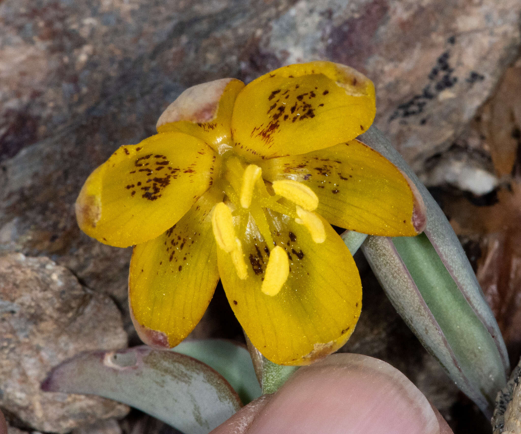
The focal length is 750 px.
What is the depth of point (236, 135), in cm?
6.8
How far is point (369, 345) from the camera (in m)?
0.091
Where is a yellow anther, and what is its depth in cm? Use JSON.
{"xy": [275, 272], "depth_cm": 6.5}
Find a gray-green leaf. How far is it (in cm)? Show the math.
Pixel: (439, 295)
Edge pixels: (362, 135), (490, 414)
Size in the image = sqrt((490 - 362)^2 + (414 - 135)^2) = 307 px
Real size: about 2.9 cm
Distance = focal length * real size / size in the image = 750 * 2.9 / 307 = 7.1 cm
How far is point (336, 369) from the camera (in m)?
0.066
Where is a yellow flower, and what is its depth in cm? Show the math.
Pixel: (253, 207)
Edge pixels: (131, 265), (375, 153)
Size in the image = sqrt((375 - 131)^2 + (265 - 153)^2) = 268 px
Real size: about 2.4 cm
Distance = focal length * real size / size in the image = 750 * 2.4 / 268 = 6.7 cm
